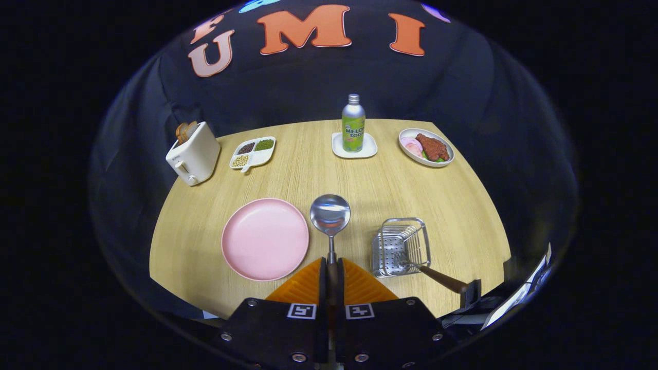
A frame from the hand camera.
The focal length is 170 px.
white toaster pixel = <193, 153>
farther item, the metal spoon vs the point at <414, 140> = the point at <414, 140>
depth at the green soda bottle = 0.40 metres
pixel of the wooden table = <360, 180>
